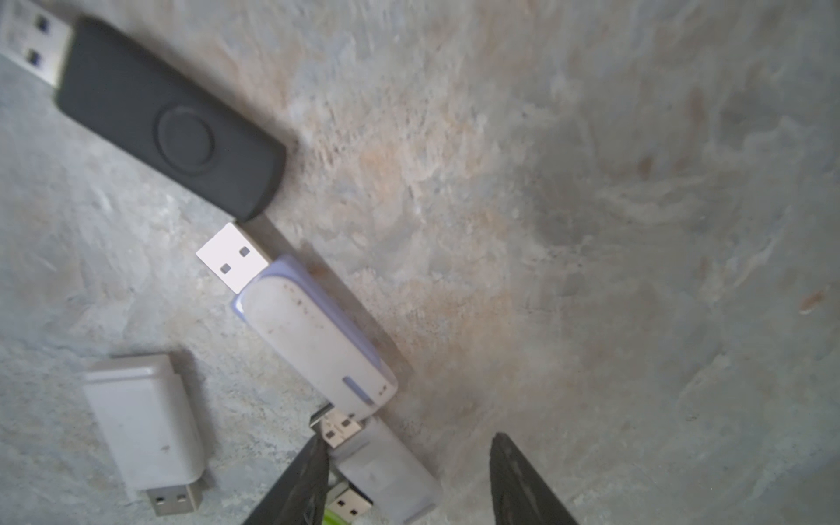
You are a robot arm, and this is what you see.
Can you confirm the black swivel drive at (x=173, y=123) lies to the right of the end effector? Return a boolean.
False
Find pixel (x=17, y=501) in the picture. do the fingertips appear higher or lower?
Higher
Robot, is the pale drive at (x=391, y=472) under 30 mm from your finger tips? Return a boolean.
True
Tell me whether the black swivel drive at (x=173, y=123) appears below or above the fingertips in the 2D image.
Above
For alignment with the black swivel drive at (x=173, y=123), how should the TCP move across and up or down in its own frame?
Left 50 mm, then up 87 mm
